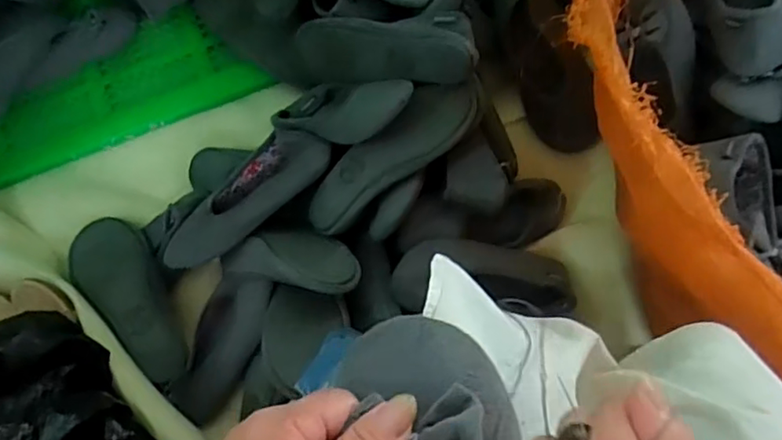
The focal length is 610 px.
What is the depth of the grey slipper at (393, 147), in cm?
72.5
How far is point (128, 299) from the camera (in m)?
0.758
